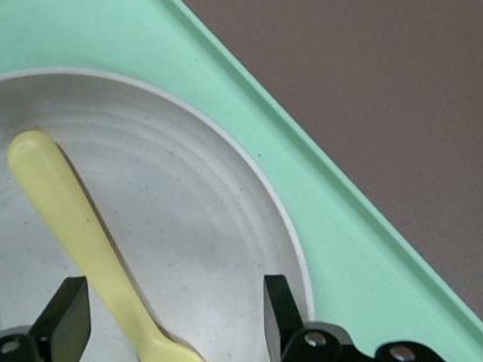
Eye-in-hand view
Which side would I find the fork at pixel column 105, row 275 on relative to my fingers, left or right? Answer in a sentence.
In this image, the fork at pixel column 105, row 275 sits on the gripper's left.
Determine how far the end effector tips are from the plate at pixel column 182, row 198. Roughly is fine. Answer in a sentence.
The plate at pixel column 182, row 198 sits 5 centimeters from the gripper's fingertips.
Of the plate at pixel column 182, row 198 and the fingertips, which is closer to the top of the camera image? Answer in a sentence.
The plate at pixel column 182, row 198 is closer to the top edge than the fingertips.
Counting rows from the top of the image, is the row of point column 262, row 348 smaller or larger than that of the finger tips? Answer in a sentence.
The row number is larger for point column 262, row 348.
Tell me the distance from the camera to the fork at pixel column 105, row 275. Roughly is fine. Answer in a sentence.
Seen from the camera, the fork at pixel column 105, row 275 lies at a depth of 20 centimeters.
